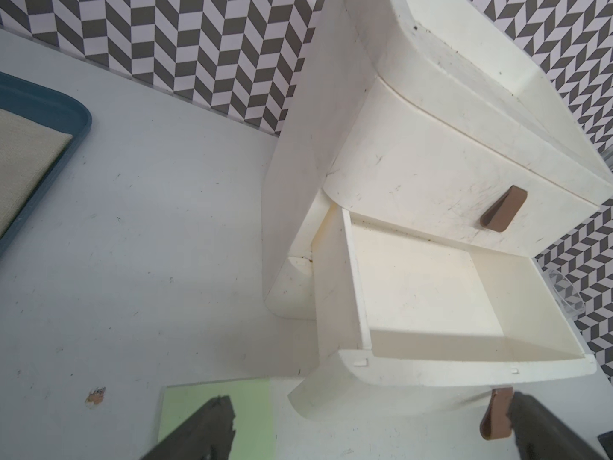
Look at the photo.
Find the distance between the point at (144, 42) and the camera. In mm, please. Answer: 440
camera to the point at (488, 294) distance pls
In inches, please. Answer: 12.9
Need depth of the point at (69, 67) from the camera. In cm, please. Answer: 40.7
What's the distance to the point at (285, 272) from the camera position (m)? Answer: 0.264
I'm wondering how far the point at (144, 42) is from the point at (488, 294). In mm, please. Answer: 555
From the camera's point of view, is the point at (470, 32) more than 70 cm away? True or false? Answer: false
